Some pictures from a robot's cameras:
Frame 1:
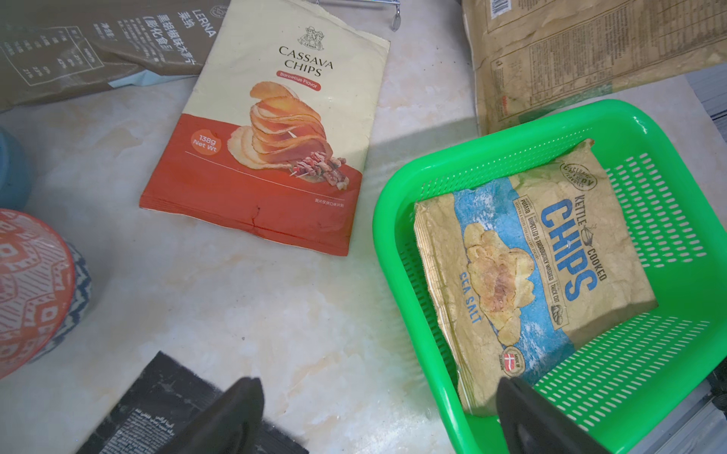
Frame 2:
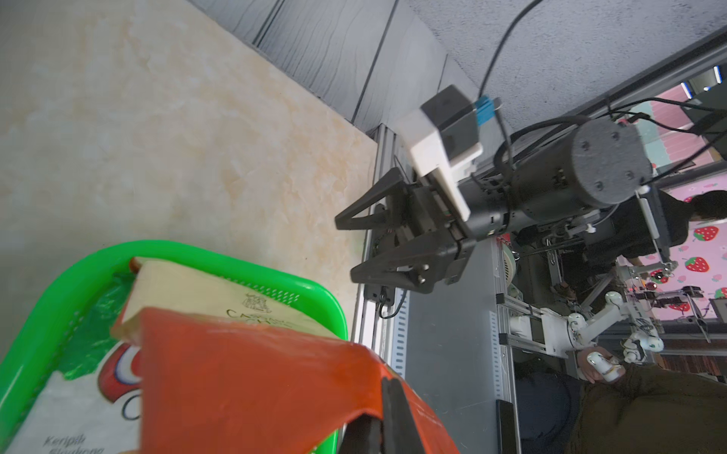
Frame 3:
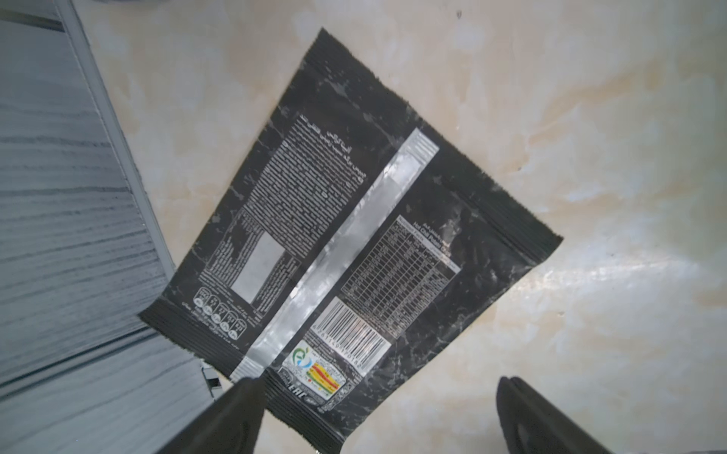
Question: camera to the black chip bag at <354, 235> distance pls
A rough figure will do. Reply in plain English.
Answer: It's roughly 15 centimetres from the lens.

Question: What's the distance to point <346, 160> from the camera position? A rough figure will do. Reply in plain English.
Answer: It's 14 centimetres away.

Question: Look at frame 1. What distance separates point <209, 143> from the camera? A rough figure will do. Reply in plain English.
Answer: 25 centimetres or so.

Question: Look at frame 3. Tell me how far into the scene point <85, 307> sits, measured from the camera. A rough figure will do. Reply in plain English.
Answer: It's about 16 centimetres away.

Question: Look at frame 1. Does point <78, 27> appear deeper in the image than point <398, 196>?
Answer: Yes

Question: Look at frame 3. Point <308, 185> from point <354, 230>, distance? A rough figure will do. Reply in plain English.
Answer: Roughly 4 centimetres in a straight line.

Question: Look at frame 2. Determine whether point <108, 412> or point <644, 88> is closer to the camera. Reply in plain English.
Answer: Point <108, 412>.

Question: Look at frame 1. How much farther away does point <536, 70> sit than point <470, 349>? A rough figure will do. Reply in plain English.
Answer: About 5 centimetres further away.

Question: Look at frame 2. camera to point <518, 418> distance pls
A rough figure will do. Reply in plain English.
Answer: It's 69 centimetres away.

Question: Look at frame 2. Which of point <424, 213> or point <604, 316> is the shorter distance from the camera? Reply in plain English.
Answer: I'd say point <424, 213>.

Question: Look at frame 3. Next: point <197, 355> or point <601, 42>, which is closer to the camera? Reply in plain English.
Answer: Point <601, 42> is nearer.

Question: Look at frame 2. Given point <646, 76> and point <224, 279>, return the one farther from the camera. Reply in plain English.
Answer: It would be point <646, 76>.

